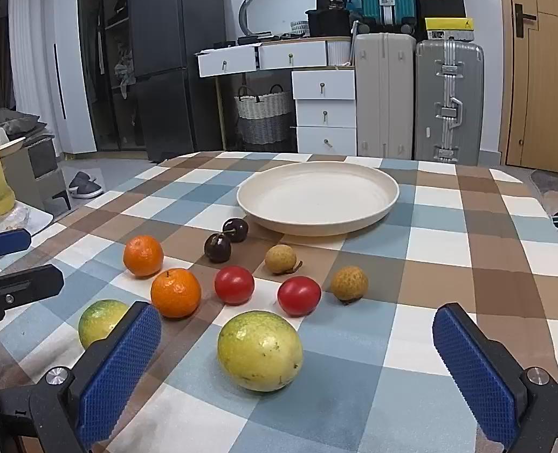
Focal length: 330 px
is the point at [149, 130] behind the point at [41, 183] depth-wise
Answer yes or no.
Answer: yes
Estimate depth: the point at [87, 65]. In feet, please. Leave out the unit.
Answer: 8.9
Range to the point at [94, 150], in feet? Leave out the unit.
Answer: 10.4
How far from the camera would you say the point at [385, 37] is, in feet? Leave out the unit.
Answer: 5.0
